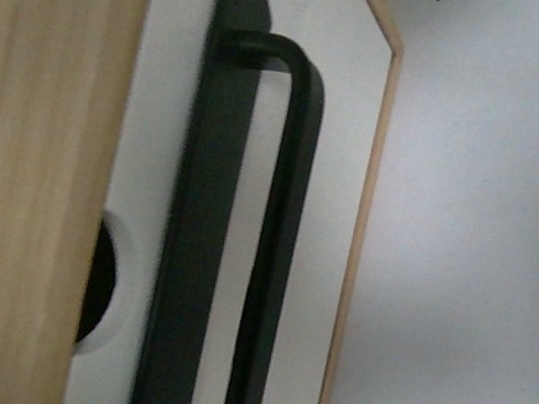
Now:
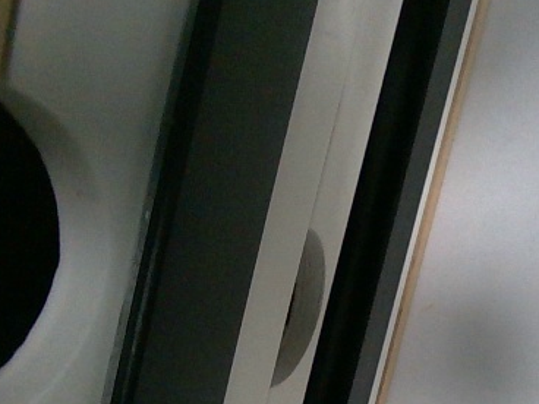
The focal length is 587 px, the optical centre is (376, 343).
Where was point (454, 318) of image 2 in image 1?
[378, 330]
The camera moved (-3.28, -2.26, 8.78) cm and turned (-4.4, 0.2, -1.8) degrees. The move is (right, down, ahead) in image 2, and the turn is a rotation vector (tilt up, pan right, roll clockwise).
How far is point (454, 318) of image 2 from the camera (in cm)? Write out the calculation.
Match in image 1: (378, 330)
Lens distortion: small
Without the rotation = (378, 330) rotated by (4.4, -0.2, 1.8) degrees = (377, 285)
Shift in x = 377 - 454 = -77 px
Pixels from centre = 377 - 376 = 1 px
Depth = (focal length * move right - pixels from centre * move ahead) / shift = (587 * (-3.28) - 1 * 8.78) / (-77) = (-1925.36 - 8.78) / (-77) = -1934.14 / (-77) = 25.1 cm
